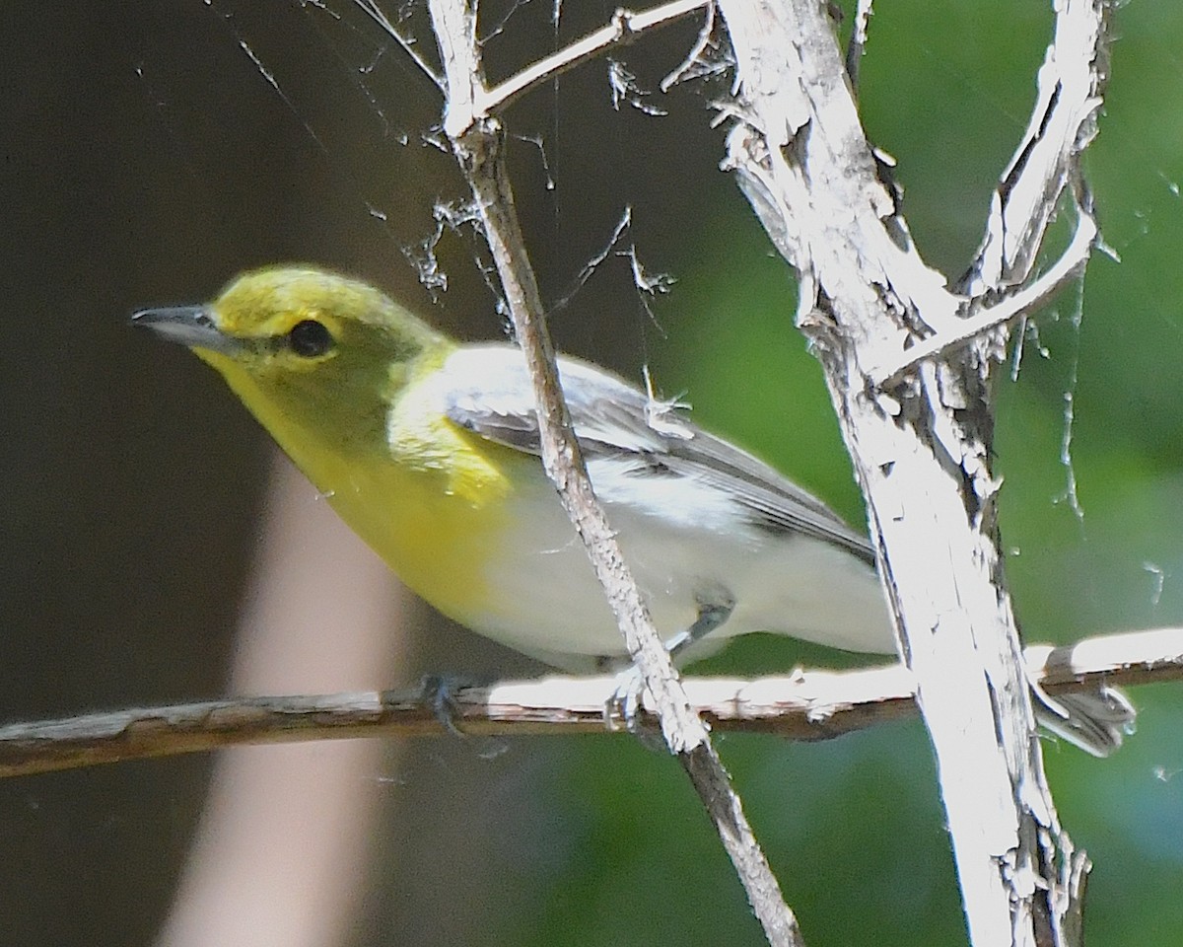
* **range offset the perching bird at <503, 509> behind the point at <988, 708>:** 6.2 cm
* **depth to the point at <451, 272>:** 25.3 cm
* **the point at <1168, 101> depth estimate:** 28.1 cm
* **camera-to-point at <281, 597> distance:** 27.3 cm
